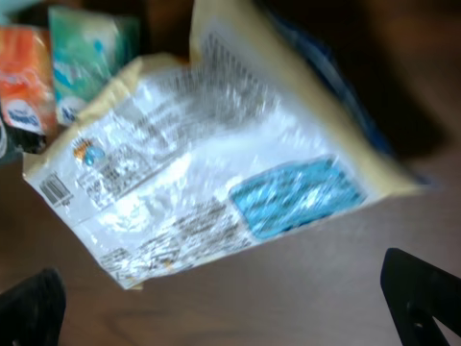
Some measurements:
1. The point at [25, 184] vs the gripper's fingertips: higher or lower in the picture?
The point at [25, 184] is higher in the picture.
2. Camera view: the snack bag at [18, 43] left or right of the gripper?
Left, no doubt.
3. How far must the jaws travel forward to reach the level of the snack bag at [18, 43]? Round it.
0.15m along the approach axis.
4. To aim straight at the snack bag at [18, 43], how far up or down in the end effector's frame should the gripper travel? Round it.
The snack bag at [18, 43] is 0.06m up.
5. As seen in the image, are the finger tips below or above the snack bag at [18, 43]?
In the image, the finger tips are below the snack bag at [18, 43].
